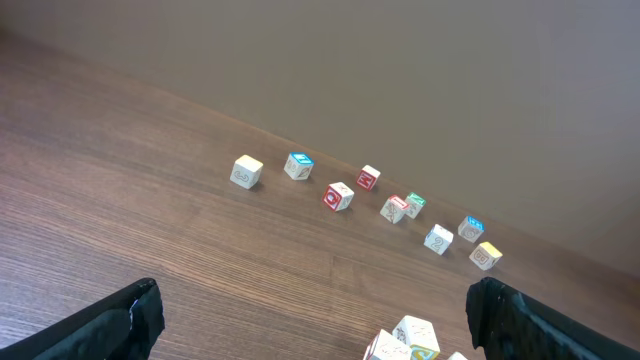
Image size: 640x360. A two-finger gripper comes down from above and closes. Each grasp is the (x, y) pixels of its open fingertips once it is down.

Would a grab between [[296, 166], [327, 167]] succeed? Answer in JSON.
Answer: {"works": false, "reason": "finger_hits_object"}

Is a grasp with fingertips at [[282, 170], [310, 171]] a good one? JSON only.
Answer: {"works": true}

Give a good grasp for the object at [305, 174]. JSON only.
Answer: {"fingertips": [[281, 171], [313, 174]]}

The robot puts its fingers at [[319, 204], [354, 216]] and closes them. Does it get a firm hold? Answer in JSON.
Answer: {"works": false, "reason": "slips"}

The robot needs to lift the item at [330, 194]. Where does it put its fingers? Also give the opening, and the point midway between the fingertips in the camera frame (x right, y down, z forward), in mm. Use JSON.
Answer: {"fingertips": [[317, 186], [355, 216]], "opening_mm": 76, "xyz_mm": [21, 30, 481]}

